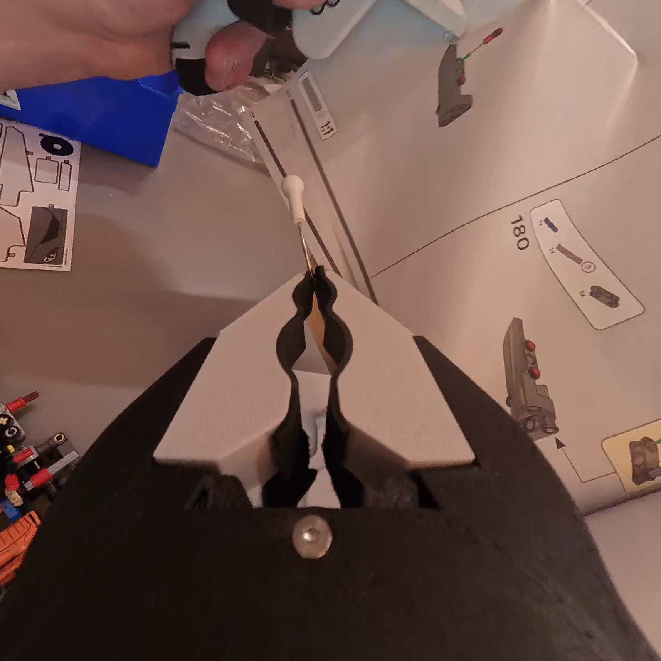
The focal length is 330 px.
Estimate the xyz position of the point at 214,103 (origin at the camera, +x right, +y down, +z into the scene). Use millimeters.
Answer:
(-132, -258, 353)

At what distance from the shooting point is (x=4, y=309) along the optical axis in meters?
0.228

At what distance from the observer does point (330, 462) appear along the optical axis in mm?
302

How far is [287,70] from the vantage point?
492 millimetres

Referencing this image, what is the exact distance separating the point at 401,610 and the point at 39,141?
0.413 meters

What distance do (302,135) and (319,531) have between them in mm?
172

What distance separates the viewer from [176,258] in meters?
0.310

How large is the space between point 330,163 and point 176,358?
0.676ft

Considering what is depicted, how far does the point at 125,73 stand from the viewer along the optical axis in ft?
0.551

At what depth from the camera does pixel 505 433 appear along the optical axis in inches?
2.87

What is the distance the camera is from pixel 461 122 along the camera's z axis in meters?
0.146

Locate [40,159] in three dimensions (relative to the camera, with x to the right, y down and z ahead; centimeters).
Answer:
(-25.8, -15.3, 27.3)

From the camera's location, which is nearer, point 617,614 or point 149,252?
point 617,614

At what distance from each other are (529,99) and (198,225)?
297mm

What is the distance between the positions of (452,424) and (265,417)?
1.57 inches

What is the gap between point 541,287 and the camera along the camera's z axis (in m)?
0.139

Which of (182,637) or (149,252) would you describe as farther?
(149,252)

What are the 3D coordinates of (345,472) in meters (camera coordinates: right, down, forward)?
(0.011, 0.118, 0.294)

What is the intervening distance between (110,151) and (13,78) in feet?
0.561

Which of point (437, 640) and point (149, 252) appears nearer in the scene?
point (437, 640)

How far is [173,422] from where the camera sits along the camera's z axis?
7.1cm
